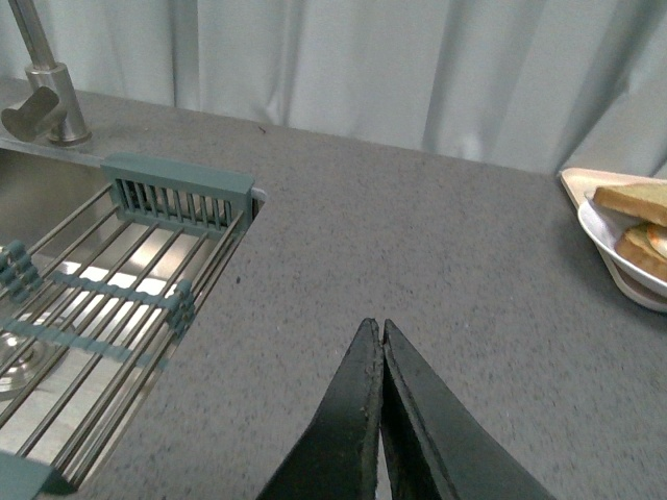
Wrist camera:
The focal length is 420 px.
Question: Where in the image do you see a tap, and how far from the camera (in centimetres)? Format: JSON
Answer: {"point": [43, 95], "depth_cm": 48}

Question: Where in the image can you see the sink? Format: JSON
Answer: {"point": [63, 208]}

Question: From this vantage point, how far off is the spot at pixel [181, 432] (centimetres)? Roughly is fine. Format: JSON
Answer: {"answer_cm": 27}

